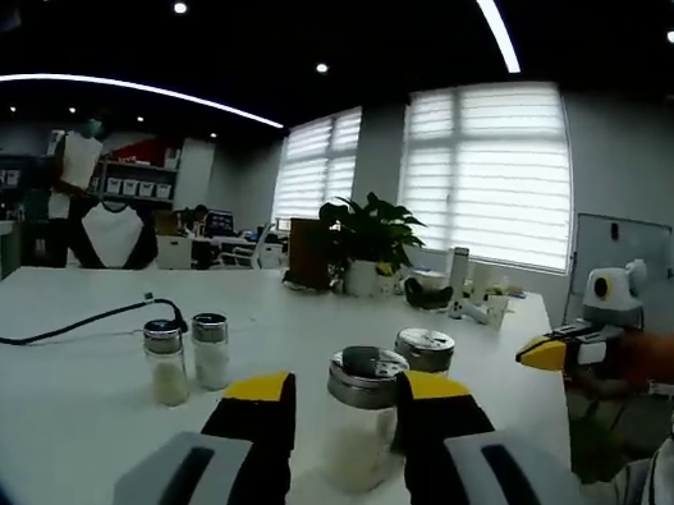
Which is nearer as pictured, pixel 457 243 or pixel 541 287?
pixel 541 287

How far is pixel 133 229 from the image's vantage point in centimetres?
94.5

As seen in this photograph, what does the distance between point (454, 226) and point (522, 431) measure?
2.289 m

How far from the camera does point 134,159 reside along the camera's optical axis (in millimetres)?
3557

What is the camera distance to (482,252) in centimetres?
209.4

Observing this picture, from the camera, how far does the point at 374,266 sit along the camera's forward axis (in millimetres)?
891

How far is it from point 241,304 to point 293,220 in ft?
1.584

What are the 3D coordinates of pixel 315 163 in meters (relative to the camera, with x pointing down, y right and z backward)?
(-1.284, -0.319, -3.715)

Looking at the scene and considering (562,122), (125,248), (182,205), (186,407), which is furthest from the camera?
(182,205)

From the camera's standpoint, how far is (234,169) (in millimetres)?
5208

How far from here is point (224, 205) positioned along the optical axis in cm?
515.9

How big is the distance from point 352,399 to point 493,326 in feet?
2.274

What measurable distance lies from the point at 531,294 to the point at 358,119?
9.398 feet

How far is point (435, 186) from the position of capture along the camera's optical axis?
2.426 meters

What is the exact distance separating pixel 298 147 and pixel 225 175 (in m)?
1.972

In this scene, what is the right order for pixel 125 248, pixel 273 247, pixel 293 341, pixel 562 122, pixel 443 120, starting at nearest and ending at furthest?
pixel 293 341
pixel 125 248
pixel 562 122
pixel 443 120
pixel 273 247

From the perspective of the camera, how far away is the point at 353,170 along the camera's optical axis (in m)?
3.122

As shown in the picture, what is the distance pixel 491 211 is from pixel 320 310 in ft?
6.533

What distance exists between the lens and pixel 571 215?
1.525 metres

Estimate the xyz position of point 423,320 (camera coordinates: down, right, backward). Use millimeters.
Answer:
(187, 239, -700)

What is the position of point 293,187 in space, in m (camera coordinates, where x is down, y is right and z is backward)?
(-0.996, -0.669, -4.007)

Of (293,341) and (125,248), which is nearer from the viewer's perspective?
(293,341)

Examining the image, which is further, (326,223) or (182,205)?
(182,205)
